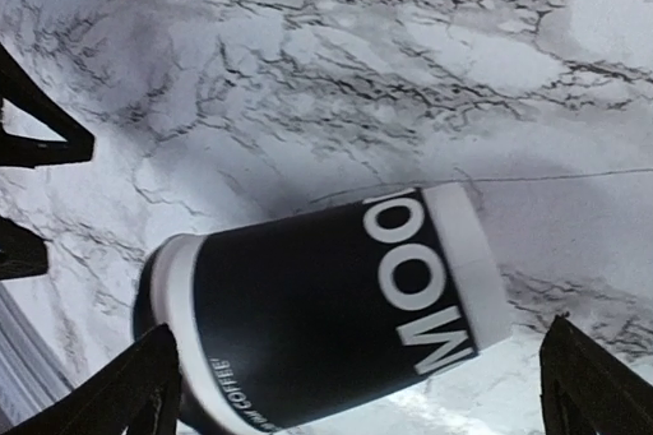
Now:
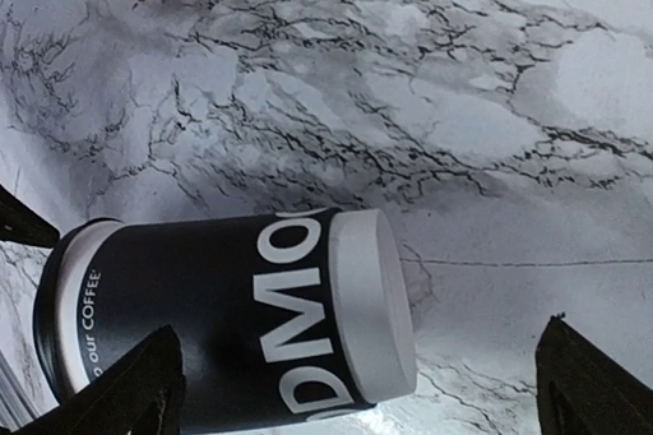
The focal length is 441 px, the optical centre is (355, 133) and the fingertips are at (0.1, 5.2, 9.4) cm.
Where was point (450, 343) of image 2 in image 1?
[503, 253]
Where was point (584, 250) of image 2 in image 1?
[608, 162]
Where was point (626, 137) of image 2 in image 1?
[634, 67]
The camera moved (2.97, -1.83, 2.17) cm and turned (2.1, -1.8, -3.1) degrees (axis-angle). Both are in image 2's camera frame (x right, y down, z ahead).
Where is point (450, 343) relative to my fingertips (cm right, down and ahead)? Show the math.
Match in image 1: (503, 253)
Lens distortion: large, but it mostly cancels out here
With the camera's turn undone = (503, 253) rotated by (-2.1, 1.8, 3.1) degrees = (513, 280)
Shift in x = 513 − 450 = 63 px
Pixels from centre = 513 − 355 = 158 px
Depth = (focal length × move right − pixels from centre × move ahead) / shift = (441 × 2.97 − 158 × 2.17) / 63 = (1309.77 − 342.86) / 63 = 966.91 / 63 = 15.3 cm
Right of the camera ≈ 3.6 cm
Down from the camera ≈ 8.1 cm
From the fingertips = (right, down, depth) − fingertips = (3.6, 8.1, 15.3) − (0.1, 5.2, 9.4) = (3.5, 2.9, 5.9) cm
Between the fingers? no
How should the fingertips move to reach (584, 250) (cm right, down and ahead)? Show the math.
Match in image 1: (608, 162)
Lens distortion: too large to triangulate
Estimated depth ≈ 14.3 cm
Right of the camera ≈ 8.4 cm
Down from the camera ≈ 4.3 cm
From the fingertips = (right, down, depth) − fingertips = (8.4, 4.3, 14.3) − (0.1, 5.2, 9.4) = (8.3, -0.9, 4.9) cm
Between the fingers? no
